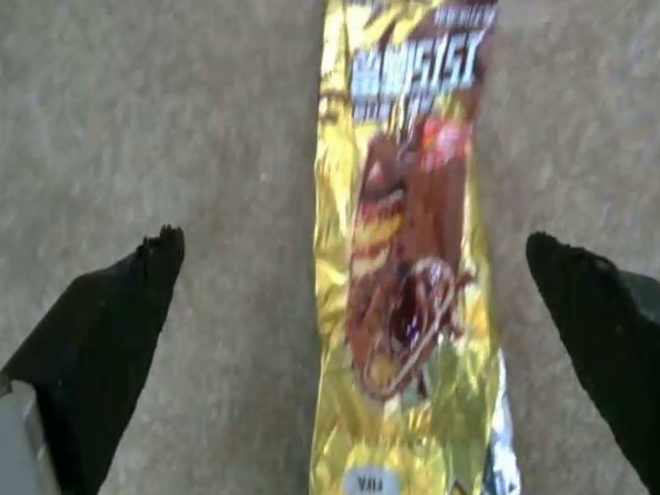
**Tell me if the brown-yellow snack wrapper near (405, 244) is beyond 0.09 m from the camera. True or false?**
True.

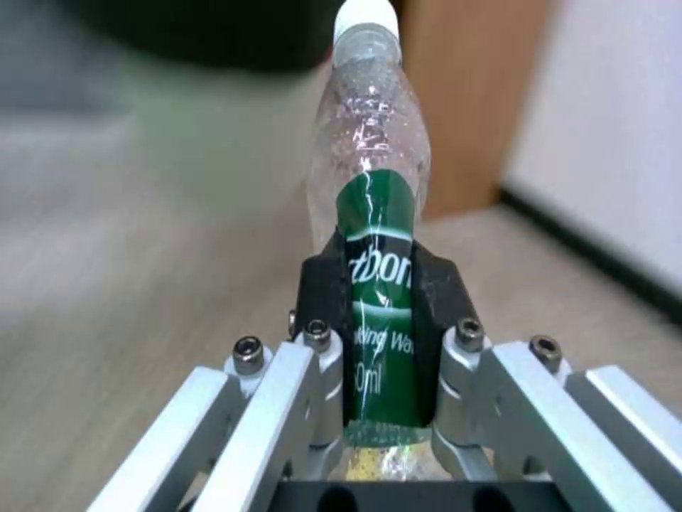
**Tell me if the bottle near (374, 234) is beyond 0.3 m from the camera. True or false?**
False.

